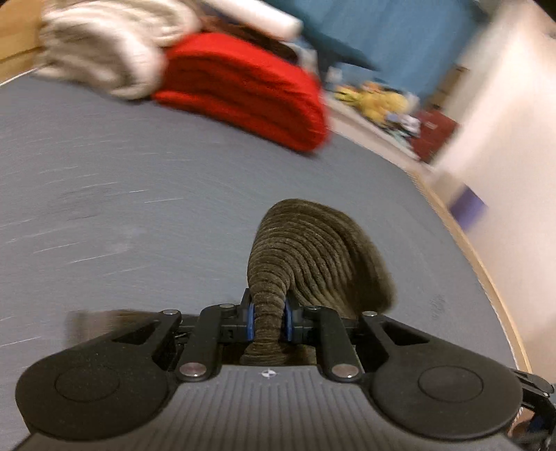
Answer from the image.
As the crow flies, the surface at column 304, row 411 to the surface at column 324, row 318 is 5.3 cm.
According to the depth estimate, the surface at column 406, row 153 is 140.3 cm from the camera.
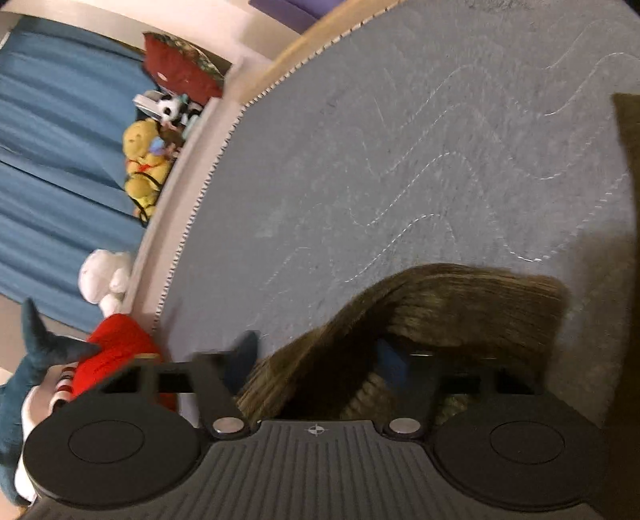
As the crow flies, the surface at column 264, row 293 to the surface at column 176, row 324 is 49.5 cm.
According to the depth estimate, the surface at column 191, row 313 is 63.9 cm from the camera.
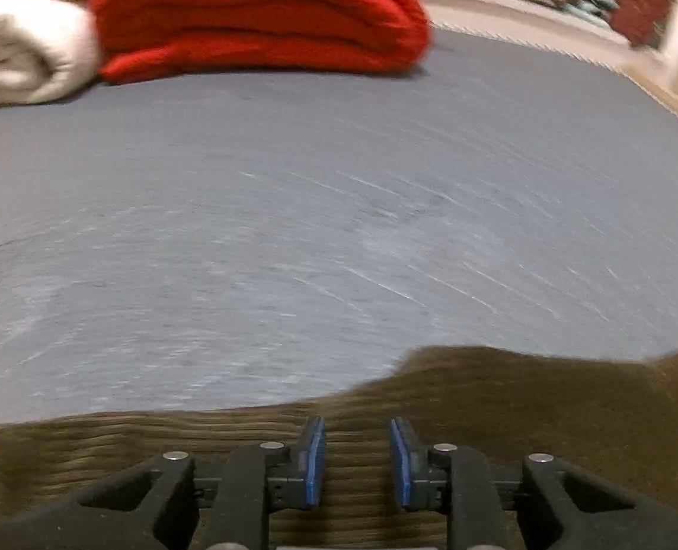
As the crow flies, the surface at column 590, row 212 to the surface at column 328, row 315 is 35.6 cm.
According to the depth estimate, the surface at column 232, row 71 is 71.7 cm from the camera.
